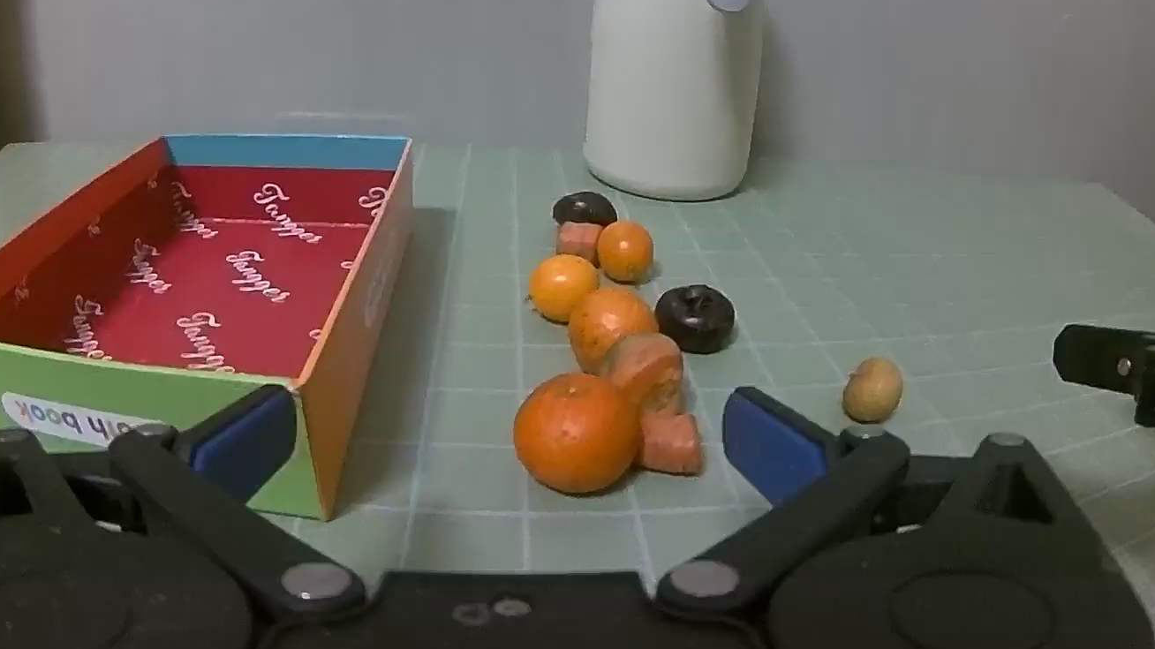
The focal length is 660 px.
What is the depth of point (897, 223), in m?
0.45
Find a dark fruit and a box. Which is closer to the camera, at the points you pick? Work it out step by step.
Dark fruit: at (698, 316), depth ≈ 28.6 cm
Box: at (212, 268), depth ≈ 33.5 cm
Comparison: 28.6 < 33.5
Answer: dark fruit
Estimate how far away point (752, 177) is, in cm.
52.2
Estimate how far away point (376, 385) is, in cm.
26.4
